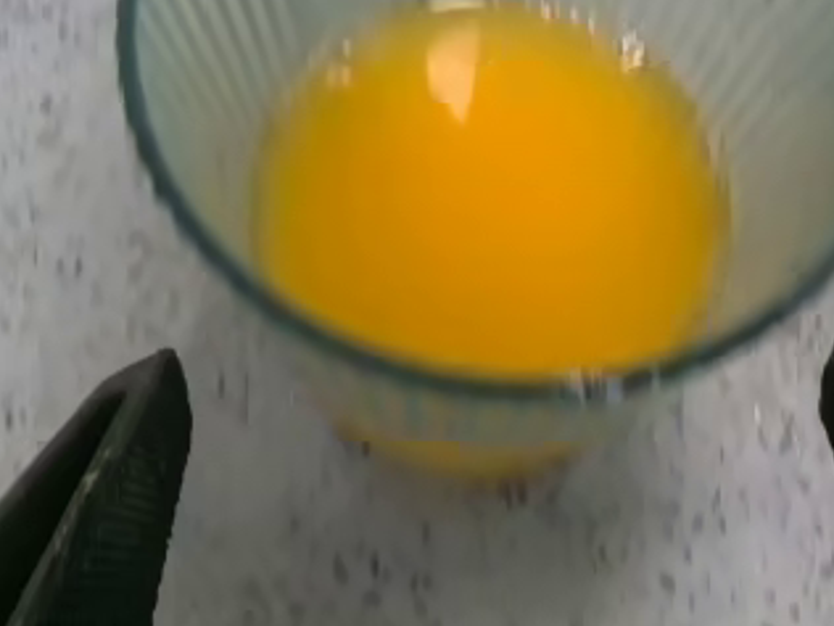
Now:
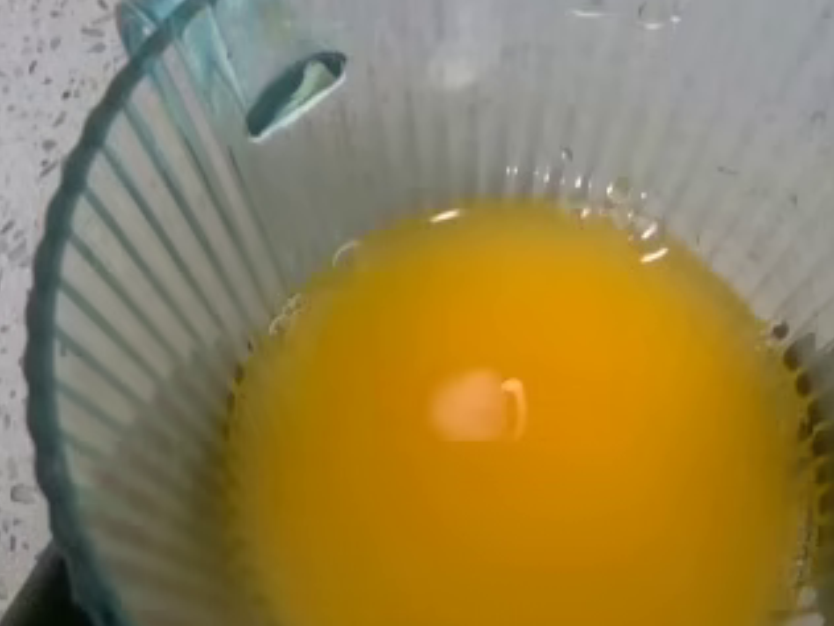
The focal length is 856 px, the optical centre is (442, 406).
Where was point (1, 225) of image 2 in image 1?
out of view
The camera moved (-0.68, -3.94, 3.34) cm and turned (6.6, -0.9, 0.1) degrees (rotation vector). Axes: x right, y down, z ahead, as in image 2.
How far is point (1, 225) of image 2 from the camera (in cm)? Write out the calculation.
Same point in image 1: out of view, so can't triangulate
Estimated depth ≈ 18.8 cm
